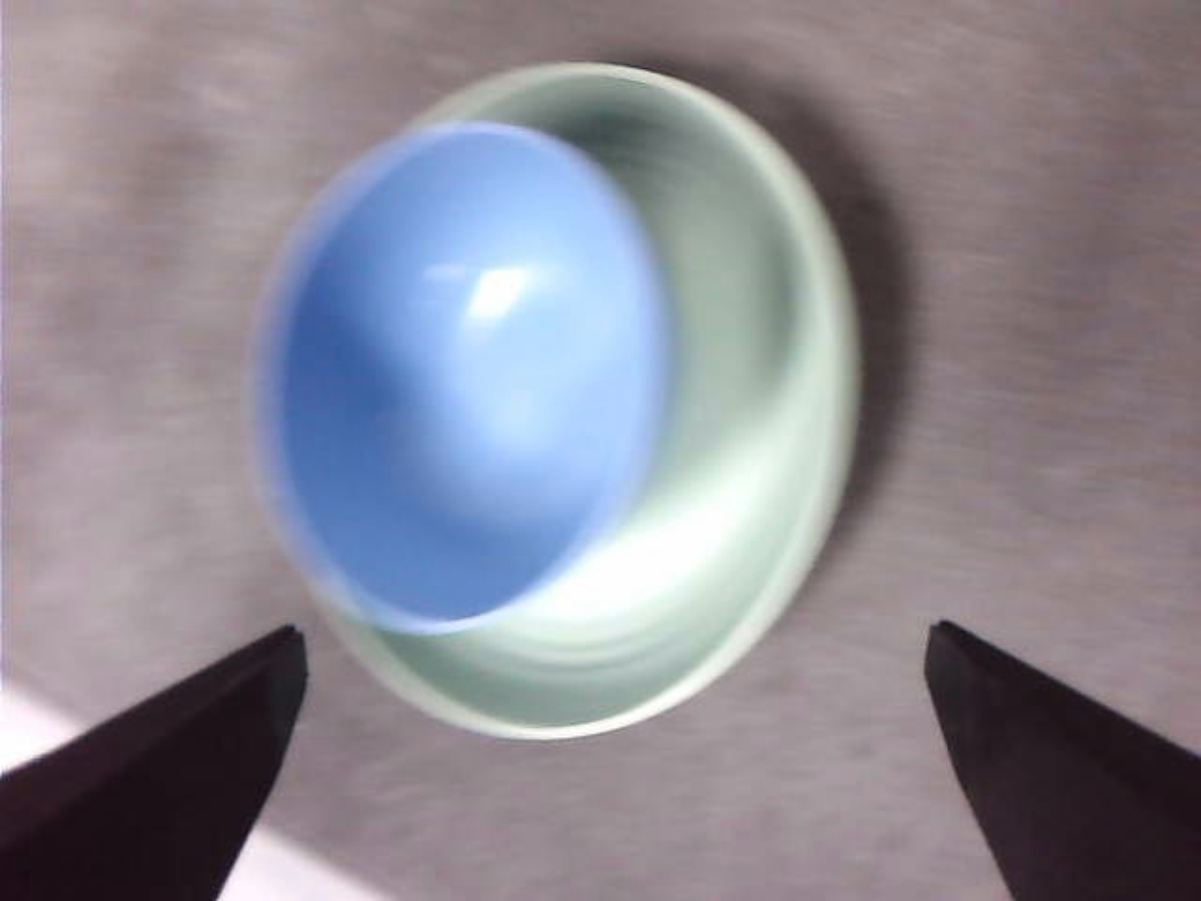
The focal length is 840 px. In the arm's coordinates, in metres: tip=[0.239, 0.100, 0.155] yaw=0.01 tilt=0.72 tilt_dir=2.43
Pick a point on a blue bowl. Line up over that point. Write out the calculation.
Blue bowl: pixel (464, 374)
Where the gripper would land: (874, 590)
Error right in the picture ≈ -0.135 m
Error up in the picture ≈ 0.067 m
Picture right, in the arm's axes = (cos(yaw), sin(yaw)) = (cos(0.01), sin(0.01)) = (1.000, 0.010)
Picture up, in the arm's axes = (-sin(yaw), cos(yaw)) = (-0.010, 1.000)
Move = error right × picture right + error up × picture up = -0.135 × (1.000, 0.010) + 0.067 × (-0.010, 1.000) = (-0.136, 0.066) m
Target = tip + move = (0.239, 0.100) + (-0.136, 0.066) = (0.103, 0.166) m
Distance to move = √((-0.136)² + 0.066²) = 0.151 m
Lined up already (within 0.02 m)? 0.151 ≥ 0.02, so no
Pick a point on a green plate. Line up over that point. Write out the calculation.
Green plate: pixel (682, 590)
Where the gripper would land: (874, 590)
Error right in the picture ≈ -0.056 m
Error up in the picture ≈ -0.003 m
Picture right, in the arm's axes = (cos(yaw), sin(yaw)) = (cos(0.01), sin(0.01)) = (1.000, 0.010)
Picture up, in the arm's axes = (-sin(yaw), cos(yaw)) = (-0.010, 1.000)
Move = error right × picture right + error up × picture up = -0.056 × (1.000, 0.010) + (-0.003) × (-0.010, 1.000) = (-0.056, -0.004) m
Target = tip + move = (0.239, 0.100) + (-0.056, -0.004) = (0.183, 0.096) m
Distance to move = √((-0.056)² + (-0.004)²) = 0.056 m
Lined up already (within 0.02 m)? 0.056 ≥ 0.02, so no
